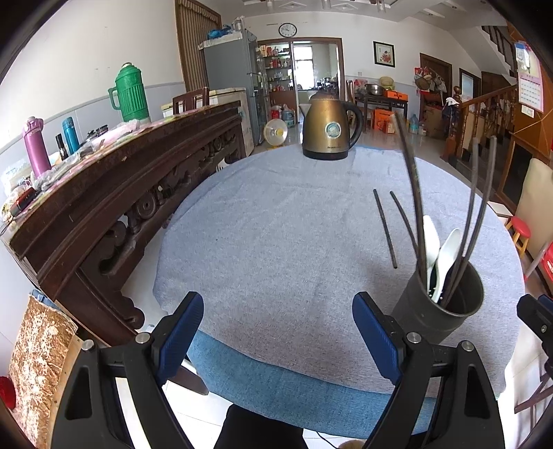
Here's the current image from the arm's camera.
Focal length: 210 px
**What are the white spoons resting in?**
The white spoons are in a dark cup-like container.

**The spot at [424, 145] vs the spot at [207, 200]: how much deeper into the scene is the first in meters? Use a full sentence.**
The depth of the spot at [424, 145] exceeds that of the spot at [207, 200] by 2.32 m.

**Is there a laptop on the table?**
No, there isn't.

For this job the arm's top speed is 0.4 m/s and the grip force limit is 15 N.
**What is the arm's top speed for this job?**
The arm's top speed is 0.4 m/s.

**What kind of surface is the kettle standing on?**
A grey tabletop

